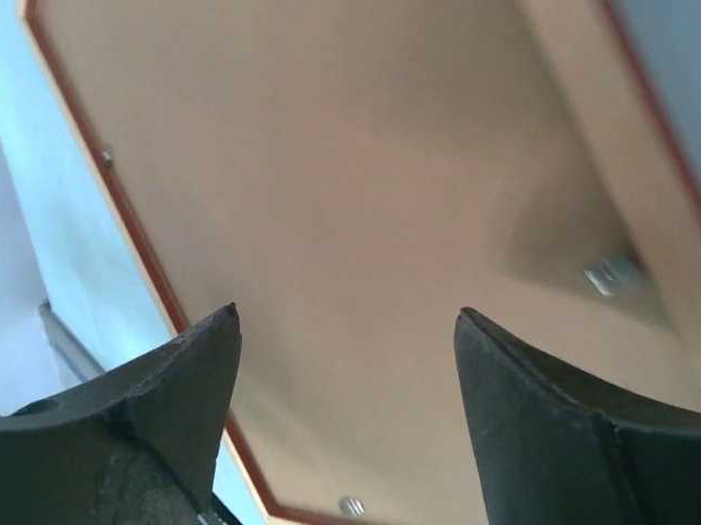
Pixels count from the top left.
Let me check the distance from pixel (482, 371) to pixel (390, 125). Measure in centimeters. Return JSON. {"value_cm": 9.9}
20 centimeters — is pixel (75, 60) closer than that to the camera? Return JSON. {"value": false}
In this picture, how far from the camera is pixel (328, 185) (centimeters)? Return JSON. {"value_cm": 20.8}
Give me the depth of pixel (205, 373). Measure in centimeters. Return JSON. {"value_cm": 11.2}
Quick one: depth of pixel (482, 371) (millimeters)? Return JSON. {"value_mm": 118}
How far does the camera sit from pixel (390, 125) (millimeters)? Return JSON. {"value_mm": 175}
